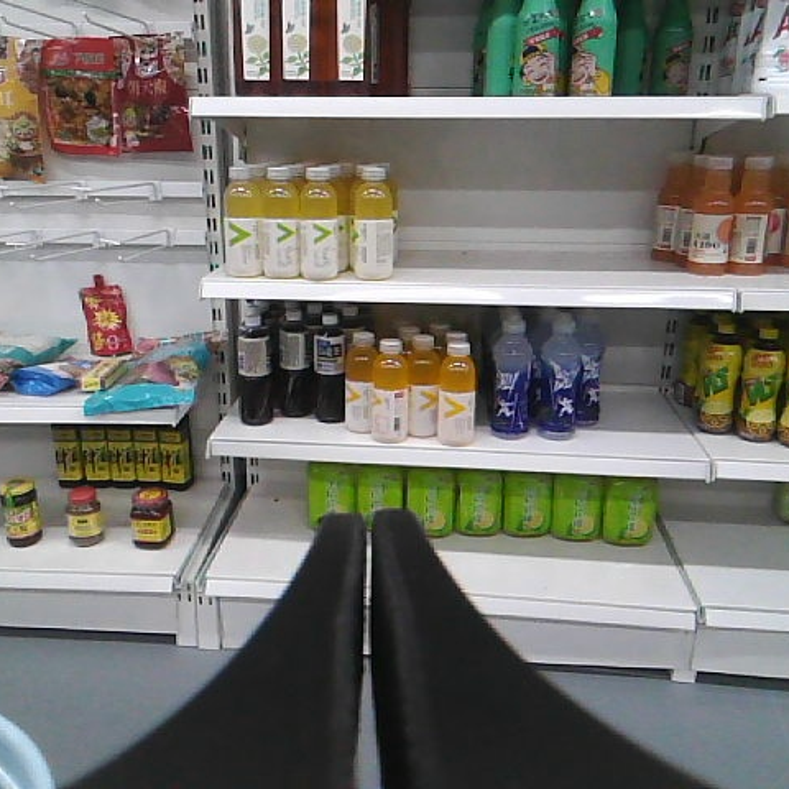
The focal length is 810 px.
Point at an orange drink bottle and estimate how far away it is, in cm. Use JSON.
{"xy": [755, 201], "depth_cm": 137.6}
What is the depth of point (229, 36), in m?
1.574
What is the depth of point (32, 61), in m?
1.603
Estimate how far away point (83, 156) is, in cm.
165.9
